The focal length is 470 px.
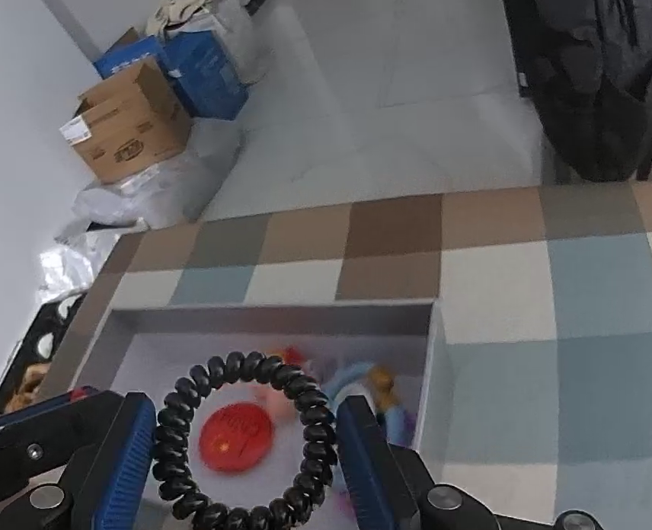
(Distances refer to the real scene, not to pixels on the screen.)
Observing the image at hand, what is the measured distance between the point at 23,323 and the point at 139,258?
849 millimetres

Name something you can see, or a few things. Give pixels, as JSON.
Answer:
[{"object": "black spiral hair tie", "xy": [247, 445]}]

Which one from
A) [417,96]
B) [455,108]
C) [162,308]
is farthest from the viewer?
[417,96]

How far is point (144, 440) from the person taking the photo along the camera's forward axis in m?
0.10

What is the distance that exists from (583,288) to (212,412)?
21.4cm

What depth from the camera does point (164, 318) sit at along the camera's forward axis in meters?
0.24

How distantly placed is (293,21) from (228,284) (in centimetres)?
184.4

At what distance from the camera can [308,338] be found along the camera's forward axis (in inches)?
8.72

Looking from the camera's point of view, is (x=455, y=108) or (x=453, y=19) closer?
(x=455, y=108)

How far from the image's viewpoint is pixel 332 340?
0.713 ft

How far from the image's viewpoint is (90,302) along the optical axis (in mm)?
360

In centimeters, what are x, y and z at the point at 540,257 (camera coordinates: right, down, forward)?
(12.1, -0.5, 24.4)

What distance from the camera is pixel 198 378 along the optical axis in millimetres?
118

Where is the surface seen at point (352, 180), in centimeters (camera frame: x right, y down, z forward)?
(6.0, -18.4, 102.5)

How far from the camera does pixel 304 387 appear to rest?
12.1 centimetres

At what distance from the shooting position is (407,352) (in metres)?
0.20

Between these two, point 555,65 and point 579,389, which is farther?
point 555,65

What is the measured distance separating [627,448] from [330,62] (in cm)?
148.8
